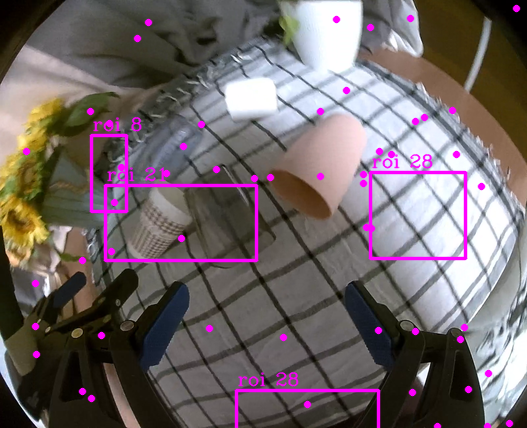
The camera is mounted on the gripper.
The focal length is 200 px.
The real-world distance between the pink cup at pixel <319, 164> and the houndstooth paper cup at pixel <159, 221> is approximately 17.5 cm.
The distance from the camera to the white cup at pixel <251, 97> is 23.2 cm.
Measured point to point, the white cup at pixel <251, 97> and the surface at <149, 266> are 27.8 cm apart.
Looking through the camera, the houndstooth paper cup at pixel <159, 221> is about 20.4 cm away.
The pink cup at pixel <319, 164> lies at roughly 16.1 cm from the camera.
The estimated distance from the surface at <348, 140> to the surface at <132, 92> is 46.4 cm.
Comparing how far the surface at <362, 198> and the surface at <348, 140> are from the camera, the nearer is the surface at <348, 140>.
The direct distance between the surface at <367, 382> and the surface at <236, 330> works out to 16.3 cm.
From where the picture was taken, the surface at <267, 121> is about 27.3 cm away.
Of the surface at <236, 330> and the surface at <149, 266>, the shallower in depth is the surface at <236, 330>.
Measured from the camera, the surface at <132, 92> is 31.1 cm away.
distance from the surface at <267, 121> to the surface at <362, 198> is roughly 17.5 cm
